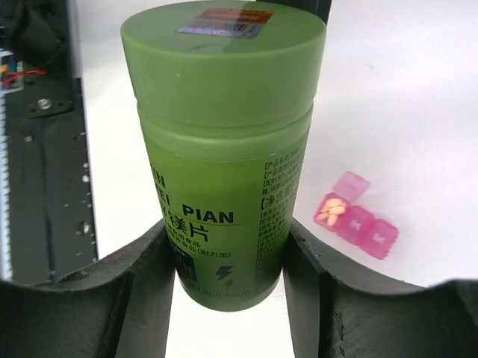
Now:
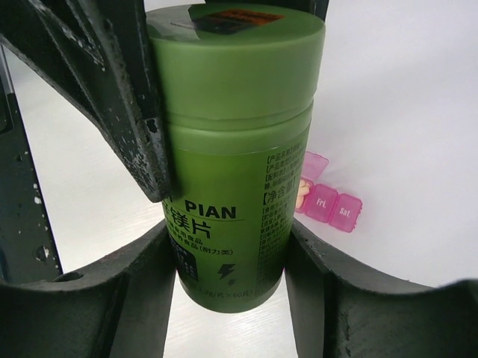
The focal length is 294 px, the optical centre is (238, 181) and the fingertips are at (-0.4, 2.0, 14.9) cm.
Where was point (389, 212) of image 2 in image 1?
[426, 245]
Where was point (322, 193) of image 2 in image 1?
[358, 215]
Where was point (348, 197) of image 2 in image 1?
[384, 223]
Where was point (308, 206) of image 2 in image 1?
[341, 226]
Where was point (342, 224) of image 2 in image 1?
[374, 249]
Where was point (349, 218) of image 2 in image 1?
[383, 245]
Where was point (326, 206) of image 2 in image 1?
[360, 230]
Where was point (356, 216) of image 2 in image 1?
[390, 244]
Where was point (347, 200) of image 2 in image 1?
[383, 226]
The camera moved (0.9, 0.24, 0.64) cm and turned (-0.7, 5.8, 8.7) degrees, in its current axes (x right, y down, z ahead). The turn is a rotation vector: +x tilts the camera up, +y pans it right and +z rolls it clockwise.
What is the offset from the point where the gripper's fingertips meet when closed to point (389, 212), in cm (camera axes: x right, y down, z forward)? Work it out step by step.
In image 1: (426, 245)
Lens distortion: small
Without the rotation = (426, 245) rotated by (0.7, -5.8, -8.7) degrees = (393, 212)
Disparity in x = 393 - 389 = 4 px, too small to triangulate
Depth ≈ 34.3 cm
Right of the camera ≈ 17.8 cm
Down from the camera ≈ 3.6 cm
Offset = (right, down, depth) - fingertips = (17.8, 3.6, 34.3) - (-0.4, 2.0, 14.9) = (18.2, 1.6, 19.4) cm
Is that point where the fingertips would close? no
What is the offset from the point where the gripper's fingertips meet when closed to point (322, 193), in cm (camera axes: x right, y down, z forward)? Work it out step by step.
In image 1: (358, 215)
Lens distortion: small
Without the rotation = (358, 215) rotated by (0.7, -5.8, -8.7) degrees = (328, 195)
Disparity in x = 328 - 322 = 6 px, too small to triangulate
Depth ≈ 32.6 cm
Right of the camera = (x - centre x) × depth / focal length = (322 - 238) × 32.6 / 294 = 9.3 cm
Down from the camera = (y - centre y) × depth / focal length = (193 - 181) × 32.6 / 294 = 1.3 cm
Offset = (right, down, depth) - fingertips = (9.3, 1.3, 32.6) - (-0.4, 2.0, 14.9) = (9.7, -0.7, 17.7) cm
Is that point where the fingertips would close? no
